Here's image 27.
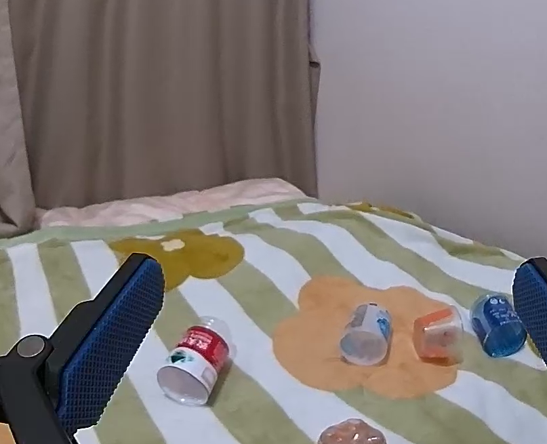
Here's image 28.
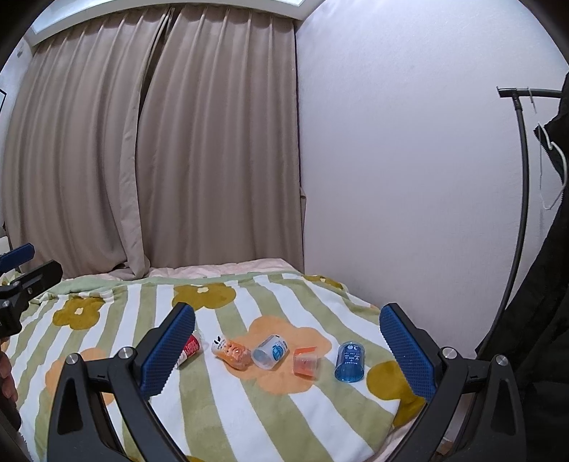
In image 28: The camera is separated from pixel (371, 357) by 16.4 in.
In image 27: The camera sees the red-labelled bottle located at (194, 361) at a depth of 18.0 in.
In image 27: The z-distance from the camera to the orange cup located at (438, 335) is 18.5 in.
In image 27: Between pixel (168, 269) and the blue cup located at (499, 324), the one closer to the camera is the blue cup located at (499, 324).
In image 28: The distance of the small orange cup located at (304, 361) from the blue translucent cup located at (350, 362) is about 3.6 in.
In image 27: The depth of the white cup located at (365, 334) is 19.0 in.
